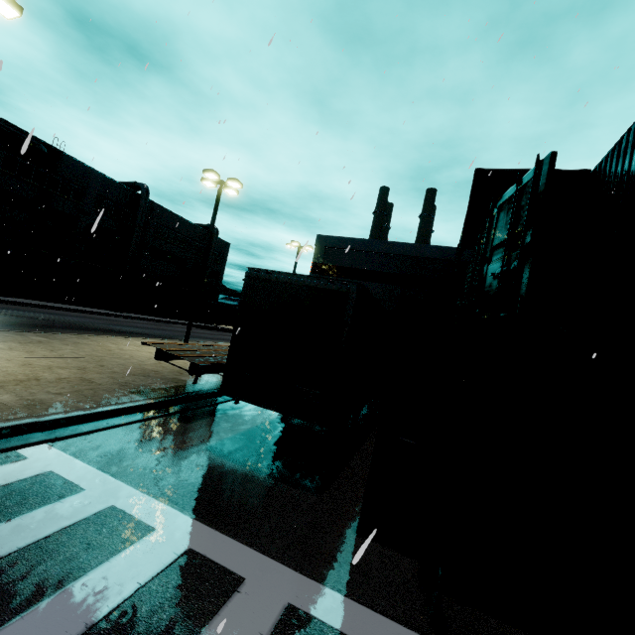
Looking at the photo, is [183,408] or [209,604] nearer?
[209,604]

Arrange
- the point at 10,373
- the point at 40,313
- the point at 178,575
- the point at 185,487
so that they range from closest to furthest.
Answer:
the point at 178,575 < the point at 185,487 < the point at 10,373 < the point at 40,313

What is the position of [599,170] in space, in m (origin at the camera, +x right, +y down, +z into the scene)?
(6.50, -3.39, 7.31)

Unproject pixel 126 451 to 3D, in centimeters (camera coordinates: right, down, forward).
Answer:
(-366, 257, 608)

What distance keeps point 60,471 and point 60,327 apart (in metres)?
18.4

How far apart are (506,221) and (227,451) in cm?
674

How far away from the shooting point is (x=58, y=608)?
2.93 meters

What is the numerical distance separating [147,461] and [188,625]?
11.3 ft

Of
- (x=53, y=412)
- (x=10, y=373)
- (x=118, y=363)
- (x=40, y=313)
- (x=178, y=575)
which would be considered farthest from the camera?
(x=40, y=313)

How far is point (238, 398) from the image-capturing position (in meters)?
6.72

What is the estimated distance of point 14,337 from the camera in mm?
12641

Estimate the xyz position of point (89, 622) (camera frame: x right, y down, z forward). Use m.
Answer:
(-2.06, 2.76, 2.87)

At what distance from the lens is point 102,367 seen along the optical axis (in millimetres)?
10938

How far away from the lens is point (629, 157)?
6016 mm

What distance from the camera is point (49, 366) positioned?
9727 millimetres

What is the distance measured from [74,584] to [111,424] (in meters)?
4.37

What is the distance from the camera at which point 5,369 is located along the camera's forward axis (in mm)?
8594

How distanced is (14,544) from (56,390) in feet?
17.5

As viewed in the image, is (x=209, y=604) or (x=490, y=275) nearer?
(x=209, y=604)

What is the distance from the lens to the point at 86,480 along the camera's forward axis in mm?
4914

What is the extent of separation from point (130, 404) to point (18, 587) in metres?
5.15

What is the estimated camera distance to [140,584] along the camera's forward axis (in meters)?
3.34
